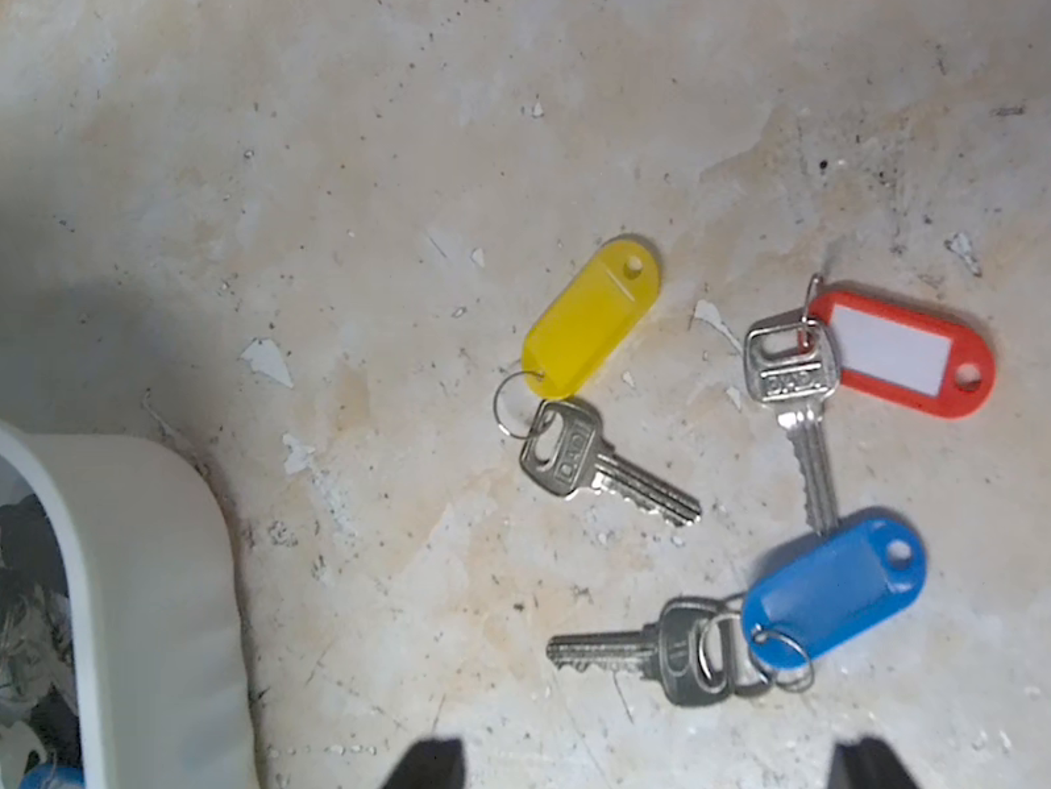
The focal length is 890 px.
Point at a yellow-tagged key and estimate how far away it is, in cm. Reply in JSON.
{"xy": [603, 300], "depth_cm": 24.5}
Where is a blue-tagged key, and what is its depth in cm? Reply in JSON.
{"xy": [850, 581], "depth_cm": 22.0}
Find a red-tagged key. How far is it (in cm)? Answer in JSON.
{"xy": [919, 356], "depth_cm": 22.0}
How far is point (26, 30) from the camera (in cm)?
31.9
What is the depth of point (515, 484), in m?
0.251
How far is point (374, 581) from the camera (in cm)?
26.2
